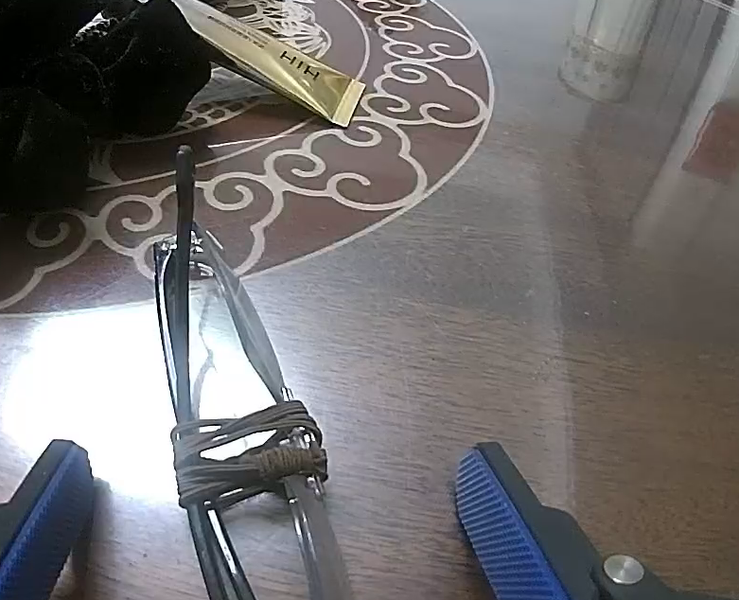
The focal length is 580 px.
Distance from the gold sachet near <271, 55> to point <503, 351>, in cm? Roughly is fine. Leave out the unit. 12
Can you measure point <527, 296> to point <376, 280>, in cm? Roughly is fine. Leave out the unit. 4
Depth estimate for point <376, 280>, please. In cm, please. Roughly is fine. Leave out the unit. 14
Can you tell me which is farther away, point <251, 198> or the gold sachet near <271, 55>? gold sachet near <271, 55>
